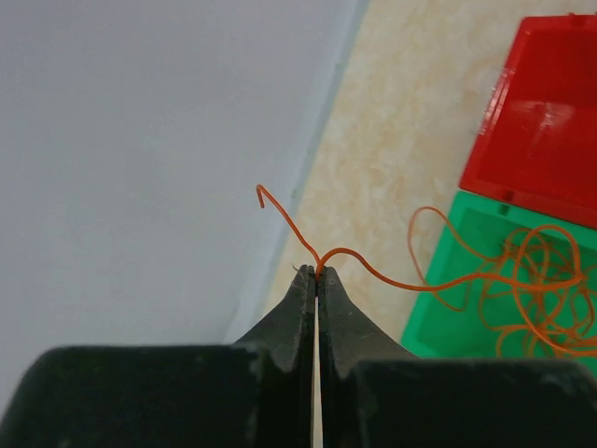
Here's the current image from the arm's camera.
I need to know which of pixel <572, 335> and pixel <6, 191> is farther from the camera.
pixel <6, 191>
is pixel <359, 62> behind pixel <407, 214> depth-wise
Answer yes or no.
yes
Which one is deeper in the image, pixel <510, 122> or pixel <429, 106>?
pixel <429, 106>
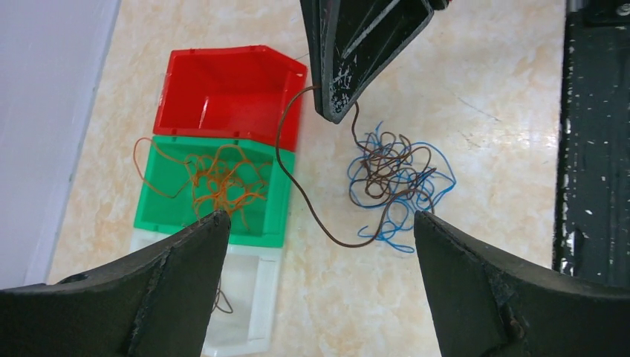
I need to know which of pixel <239, 154> and pixel <463, 291> is farther from the camera.
pixel <239, 154>
is pixel <386, 171> behind pixel <48, 54> depth-wise
Answer yes or no.
no
Which one is deeper in the image, pixel <502, 104> or pixel <94, 291>?
pixel <502, 104>
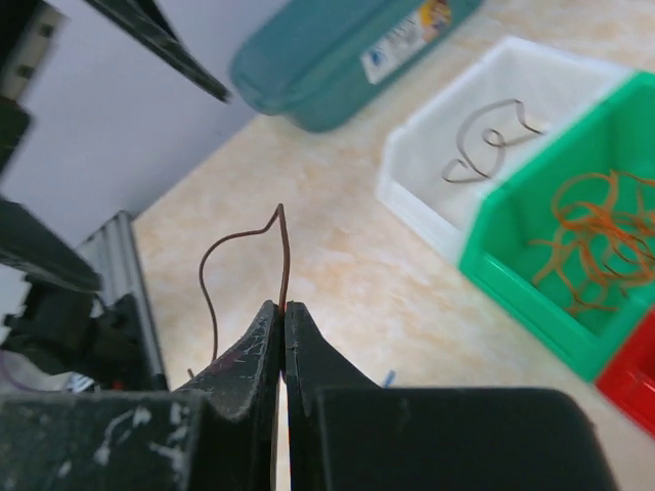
I need to know which of pixel <649, 320> and pixel <392, 77> is farther from the camera.
pixel <392, 77>
is pixel <375, 226> behind pixel <334, 121> depth-wise
Answer yes or no.
no
Which one is deeper in the image, pixel <265, 173> or pixel <573, 281>?
pixel <265, 173>
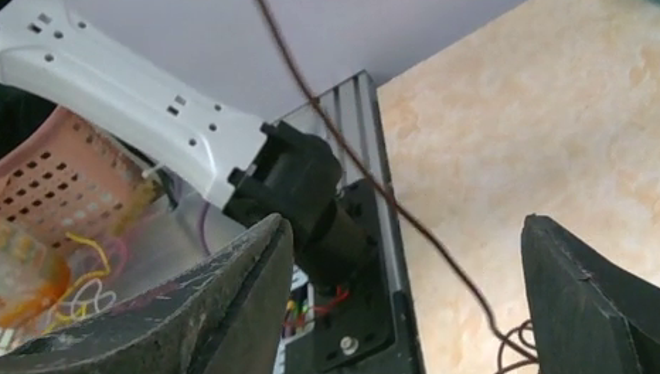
I need to know which of pixel <429, 98> and pixel <138, 186> is farther from the camera.
pixel <138, 186>
is pixel <470, 303> behind pixel <659, 248> depth-wise
Answer yes or no.
yes
Which one is deeper in the image, pixel <197, 363> or pixel <530, 349>?
pixel <530, 349>
